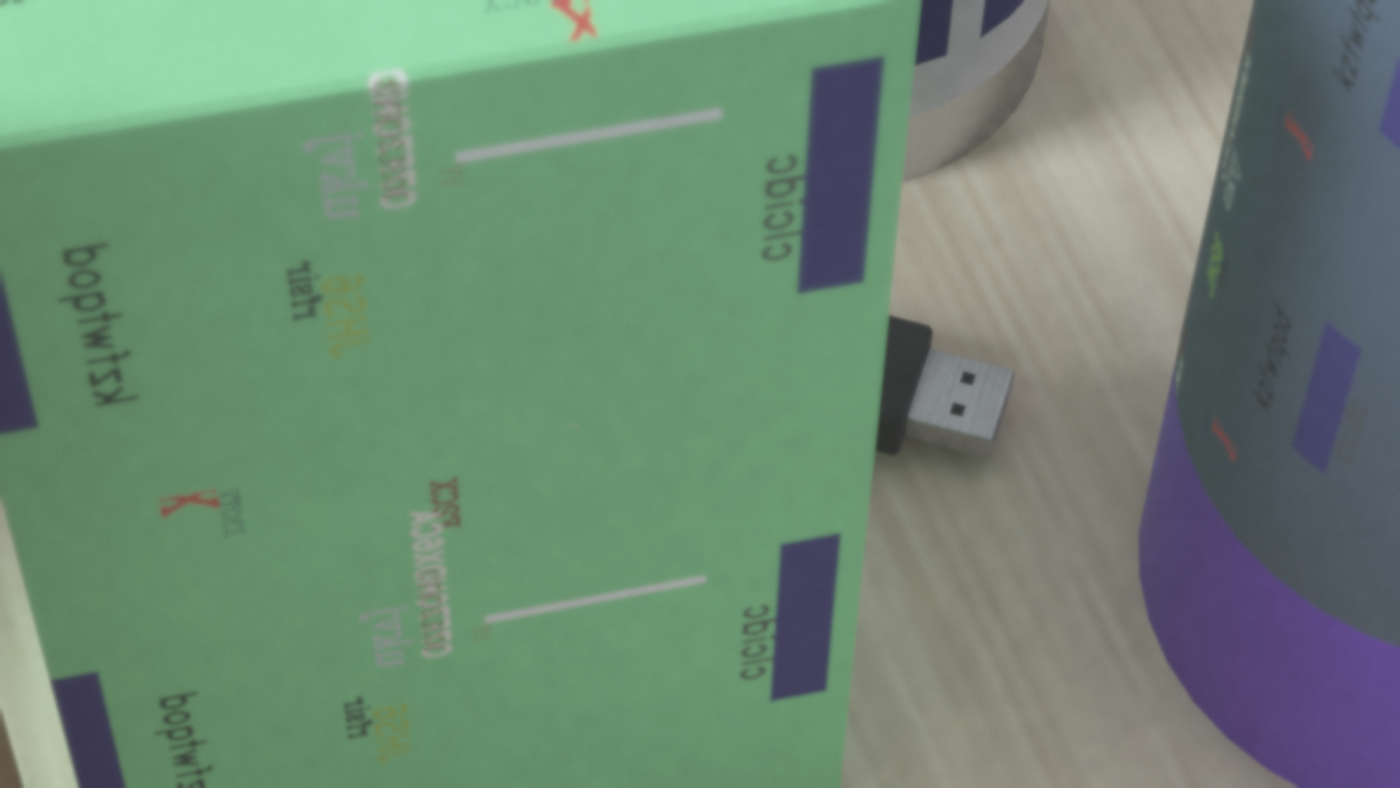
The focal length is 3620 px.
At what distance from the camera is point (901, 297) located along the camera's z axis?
0.499 m

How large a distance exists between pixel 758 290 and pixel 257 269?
5.1 cm

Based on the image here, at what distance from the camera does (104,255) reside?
1.078ft

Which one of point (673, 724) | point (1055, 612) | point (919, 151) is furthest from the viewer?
point (919, 151)

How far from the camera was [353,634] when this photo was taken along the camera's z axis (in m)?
0.393

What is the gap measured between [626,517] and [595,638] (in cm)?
2.4

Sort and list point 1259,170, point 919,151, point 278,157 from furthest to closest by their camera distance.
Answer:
point 919,151 > point 1259,170 > point 278,157

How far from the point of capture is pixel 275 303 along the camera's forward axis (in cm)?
34.0

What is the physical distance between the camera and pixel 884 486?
481 mm

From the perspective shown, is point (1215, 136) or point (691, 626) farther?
point (1215, 136)

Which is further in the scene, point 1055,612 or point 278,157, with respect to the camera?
point 1055,612

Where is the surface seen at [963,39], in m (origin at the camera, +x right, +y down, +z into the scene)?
(0.036, -0.048, 0.489)

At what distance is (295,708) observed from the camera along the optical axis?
0.403 metres

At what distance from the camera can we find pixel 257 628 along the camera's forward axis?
15.24 inches

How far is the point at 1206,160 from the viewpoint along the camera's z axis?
513 mm

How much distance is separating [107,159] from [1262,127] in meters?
0.131

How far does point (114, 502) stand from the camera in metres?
0.362

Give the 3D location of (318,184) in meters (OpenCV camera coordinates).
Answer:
(-0.035, -0.019, 0.327)

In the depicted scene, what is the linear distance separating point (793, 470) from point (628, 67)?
0.243 feet

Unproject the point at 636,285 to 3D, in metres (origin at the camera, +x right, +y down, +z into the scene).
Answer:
(-0.006, -0.011, 0.351)

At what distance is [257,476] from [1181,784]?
0.147 m

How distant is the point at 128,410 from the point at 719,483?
68 mm
